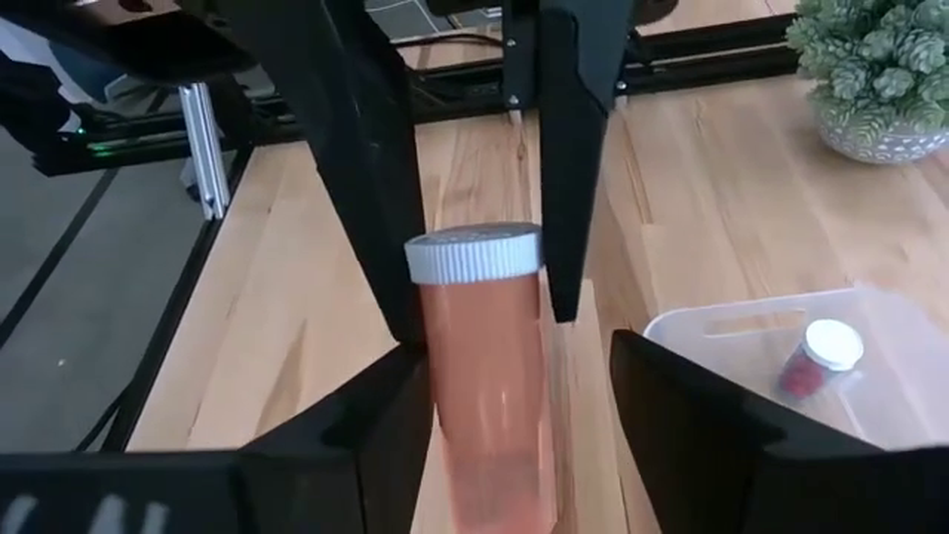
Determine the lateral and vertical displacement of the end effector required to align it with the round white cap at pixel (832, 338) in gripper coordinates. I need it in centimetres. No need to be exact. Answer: Right: 17 cm, down: 7 cm.
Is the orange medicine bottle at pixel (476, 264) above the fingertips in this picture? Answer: Yes.
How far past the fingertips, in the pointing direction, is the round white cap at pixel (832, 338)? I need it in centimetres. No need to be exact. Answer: 13 cm.
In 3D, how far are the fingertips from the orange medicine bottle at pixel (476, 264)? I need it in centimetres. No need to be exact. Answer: 3 cm.
